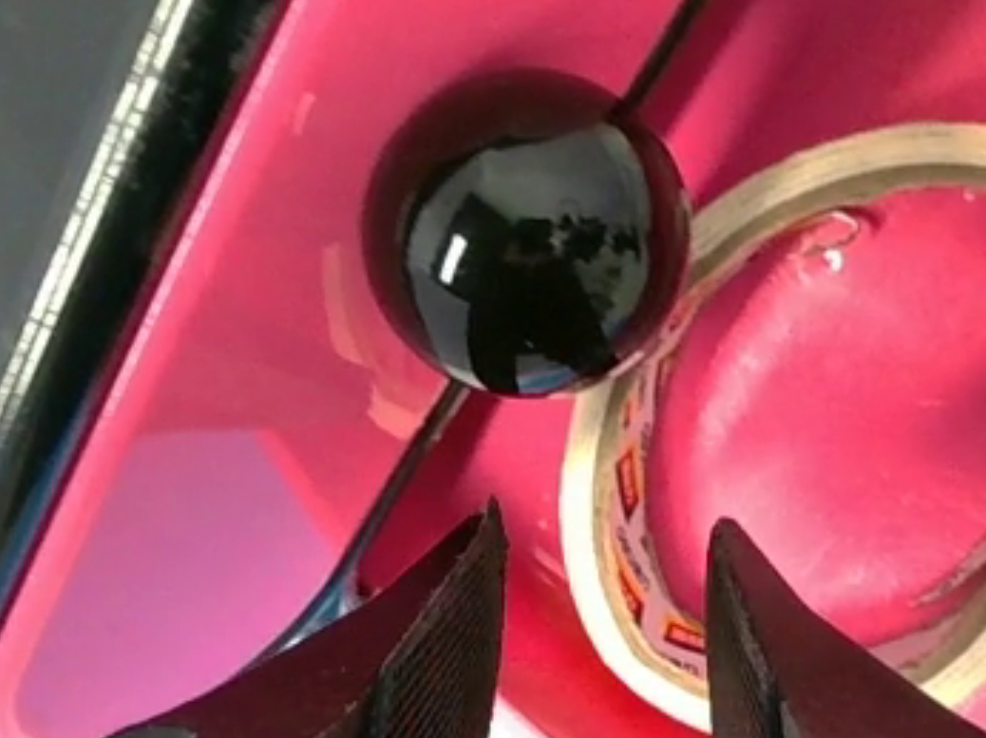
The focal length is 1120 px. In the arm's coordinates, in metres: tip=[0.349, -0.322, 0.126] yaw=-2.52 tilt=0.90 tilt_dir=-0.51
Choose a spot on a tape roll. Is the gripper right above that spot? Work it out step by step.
Tape roll: pixel (645, 636)
Where the gripper would land: (732, 488)
Error right in the image ≈ -0.009 m
Error up in the image ≈ -0.023 m
Image right, in the arm's axes = (cos(yaw), sin(yaw)) = (cos(-2.52), sin(-2.52)) = (-0.813, -0.582)
Image up, in the arm's axes = (-sin(yaw), cos(yaw)) = (0.582, -0.813)
Move = error right × image right + error up × image up = -0.009 × (-0.813, -0.582) + (-0.023) × (0.582, -0.813) = (-0.006, 0.024) m
Goal = tip + move = (0.349, -0.322) + (-0.006, 0.024) = (0.343, -0.298) m
Length of the move = √((-0.006)² + 0.024²) = 0.025 m
Lined up (within 0.02 m)? 0.025 ≥ 0.02, so no
